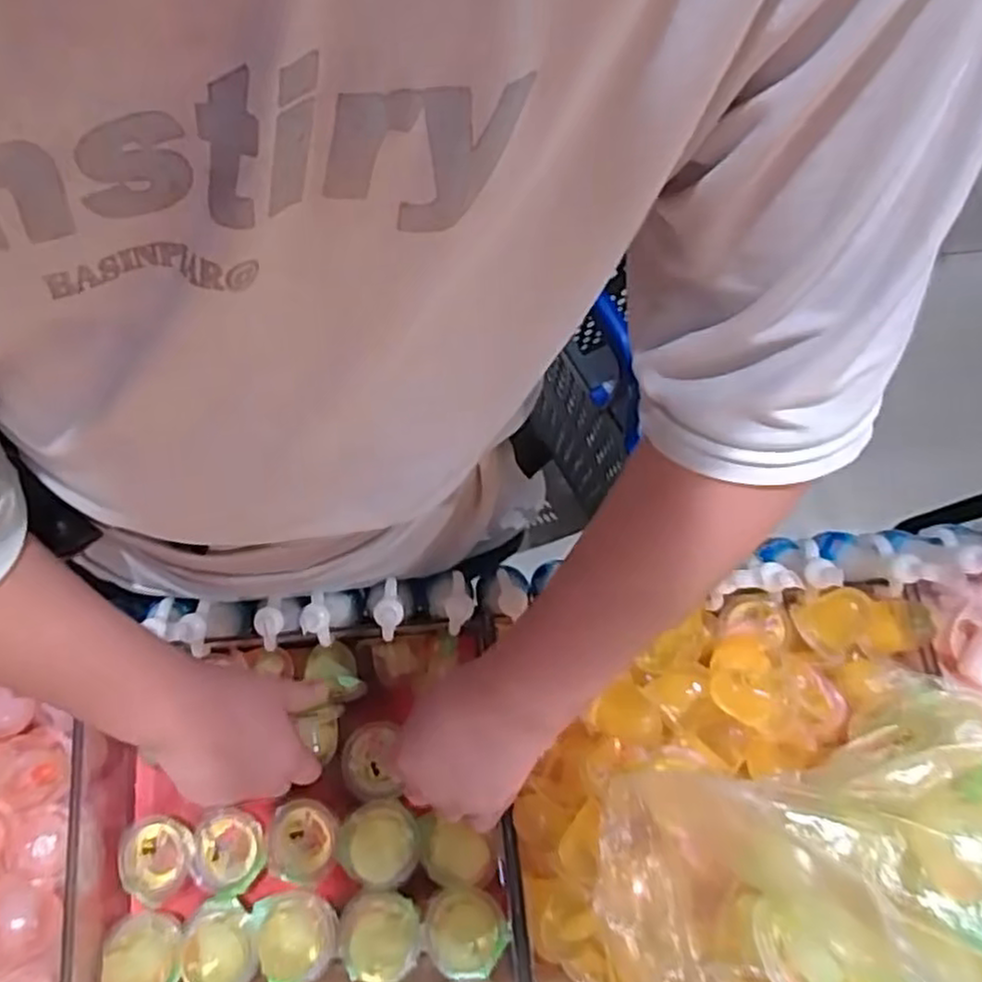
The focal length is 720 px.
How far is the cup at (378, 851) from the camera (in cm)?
53.0
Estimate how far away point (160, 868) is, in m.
0.539
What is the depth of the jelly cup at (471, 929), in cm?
50.4
